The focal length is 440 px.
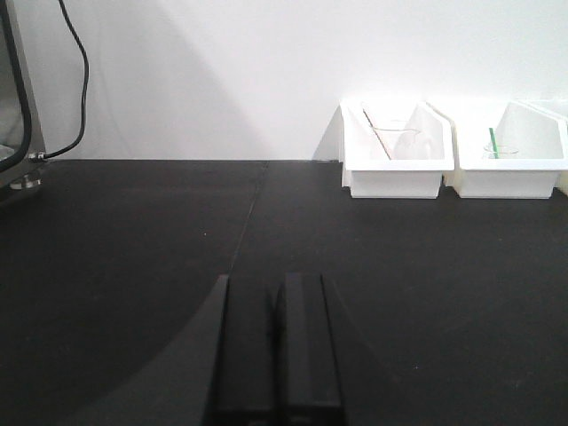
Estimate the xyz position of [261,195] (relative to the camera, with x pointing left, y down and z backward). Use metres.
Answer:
(0.021, 0.004, -0.708)

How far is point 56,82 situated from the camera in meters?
0.874

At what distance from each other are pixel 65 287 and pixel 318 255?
0.283 metres

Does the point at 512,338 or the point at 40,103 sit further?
the point at 40,103

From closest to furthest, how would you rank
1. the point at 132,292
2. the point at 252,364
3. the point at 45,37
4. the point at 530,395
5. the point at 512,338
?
the point at 252,364 → the point at 530,395 → the point at 512,338 → the point at 132,292 → the point at 45,37

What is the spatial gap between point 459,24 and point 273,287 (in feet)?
1.982

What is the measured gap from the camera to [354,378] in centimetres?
7.5

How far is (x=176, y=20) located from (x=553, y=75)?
69.4cm

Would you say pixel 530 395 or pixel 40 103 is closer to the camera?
pixel 530 395

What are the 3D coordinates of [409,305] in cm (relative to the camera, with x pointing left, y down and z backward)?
(-13.1, 10.9, -42.6)

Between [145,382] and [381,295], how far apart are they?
400mm

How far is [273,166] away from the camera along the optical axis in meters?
0.846

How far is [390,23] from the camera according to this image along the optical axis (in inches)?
30.91

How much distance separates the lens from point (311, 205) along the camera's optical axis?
666mm

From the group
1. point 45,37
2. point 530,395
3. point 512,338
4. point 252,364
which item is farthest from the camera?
point 45,37

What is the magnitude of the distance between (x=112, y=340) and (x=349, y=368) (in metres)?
0.364

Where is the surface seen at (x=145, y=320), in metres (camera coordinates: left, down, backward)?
(0.121, 0.121, -0.415)

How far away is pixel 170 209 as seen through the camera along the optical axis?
0.667 metres

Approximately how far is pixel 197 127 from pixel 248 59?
170 millimetres

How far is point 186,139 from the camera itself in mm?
893

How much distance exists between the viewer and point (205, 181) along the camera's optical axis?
780 millimetres

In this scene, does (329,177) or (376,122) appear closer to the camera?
(329,177)

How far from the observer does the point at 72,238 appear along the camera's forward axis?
1.916ft
